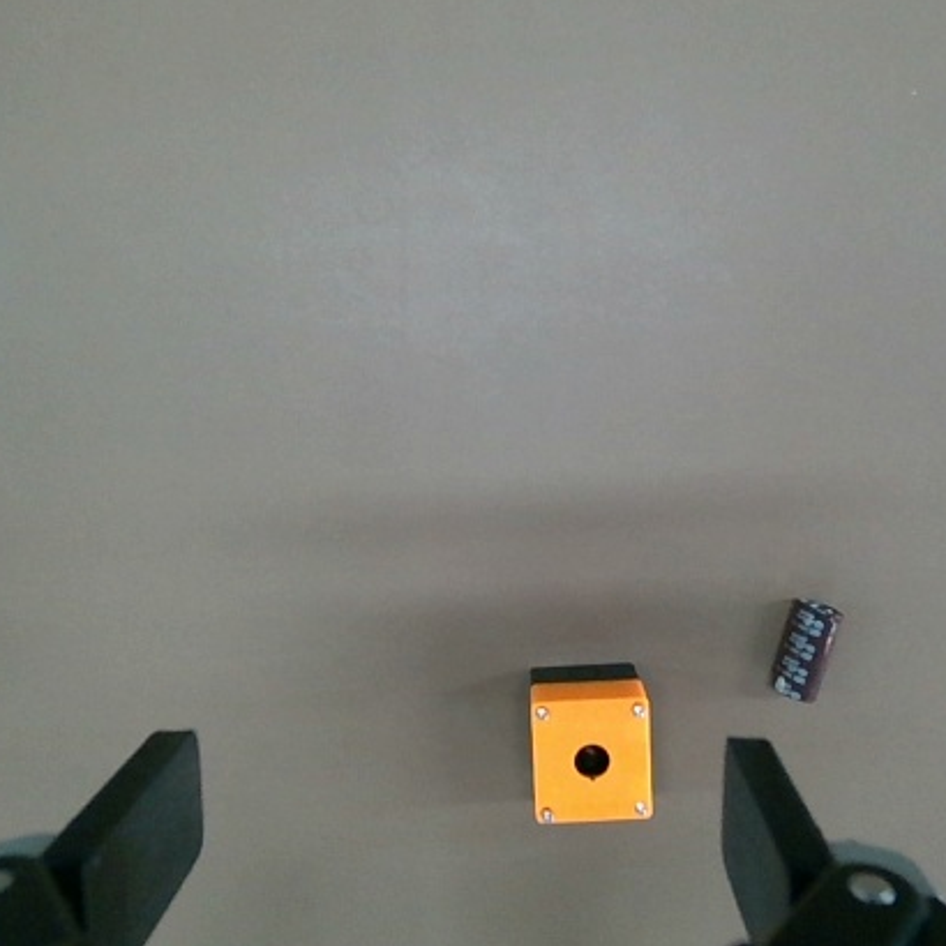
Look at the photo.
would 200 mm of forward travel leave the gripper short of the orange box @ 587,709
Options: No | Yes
Yes
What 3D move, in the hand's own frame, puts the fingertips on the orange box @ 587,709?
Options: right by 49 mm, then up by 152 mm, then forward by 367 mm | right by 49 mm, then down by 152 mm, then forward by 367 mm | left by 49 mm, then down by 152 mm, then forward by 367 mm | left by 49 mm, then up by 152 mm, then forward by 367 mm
right by 49 mm, then down by 152 mm, then forward by 367 mm
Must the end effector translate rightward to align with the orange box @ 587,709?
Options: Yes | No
Yes
